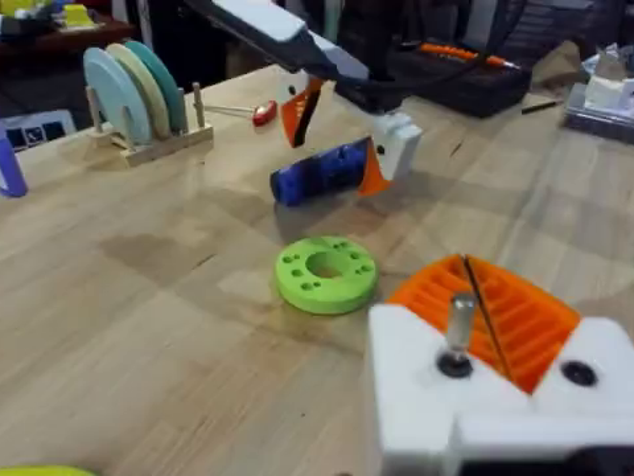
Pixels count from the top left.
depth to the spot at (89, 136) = 643 millimetres
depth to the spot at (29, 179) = 553 millimetres
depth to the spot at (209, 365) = 353 millimetres
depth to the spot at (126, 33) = 1512 millimetres
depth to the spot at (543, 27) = 1400 millimetres
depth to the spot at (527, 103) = 850 millimetres
